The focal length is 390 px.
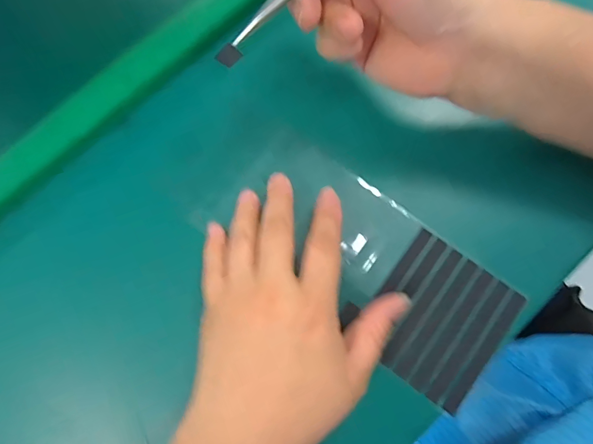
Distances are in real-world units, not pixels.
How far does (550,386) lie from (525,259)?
113 millimetres

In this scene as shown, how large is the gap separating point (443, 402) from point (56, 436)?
2.566 feet

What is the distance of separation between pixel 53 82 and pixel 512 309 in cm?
181.9

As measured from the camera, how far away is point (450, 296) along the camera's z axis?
0.264 metres

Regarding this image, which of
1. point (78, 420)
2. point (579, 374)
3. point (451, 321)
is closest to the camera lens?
point (451, 321)

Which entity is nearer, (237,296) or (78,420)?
(237,296)

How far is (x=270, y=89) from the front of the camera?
0.286 meters

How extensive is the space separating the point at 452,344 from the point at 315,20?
8.49 inches

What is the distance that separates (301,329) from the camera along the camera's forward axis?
0.647 ft

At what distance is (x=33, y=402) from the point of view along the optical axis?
69.6 centimetres

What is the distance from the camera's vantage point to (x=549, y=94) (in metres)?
0.207

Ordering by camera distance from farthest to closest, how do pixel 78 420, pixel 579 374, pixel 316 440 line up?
pixel 78 420, pixel 579 374, pixel 316 440

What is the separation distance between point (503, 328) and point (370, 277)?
0.306ft

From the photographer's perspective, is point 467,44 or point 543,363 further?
point 543,363

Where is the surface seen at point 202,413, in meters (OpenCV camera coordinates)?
(-0.045, 0.093, 0.188)

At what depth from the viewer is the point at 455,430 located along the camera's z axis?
292 millimetres

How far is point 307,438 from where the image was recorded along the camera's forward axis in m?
0.187

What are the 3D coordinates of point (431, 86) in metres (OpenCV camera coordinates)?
(0.074, -0.075, 0.215)

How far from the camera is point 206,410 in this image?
0.619ft

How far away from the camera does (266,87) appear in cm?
28.6

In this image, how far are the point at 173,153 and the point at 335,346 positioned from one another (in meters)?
0.189

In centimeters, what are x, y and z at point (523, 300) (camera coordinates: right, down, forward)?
(15.1, 5.2, 25.8)
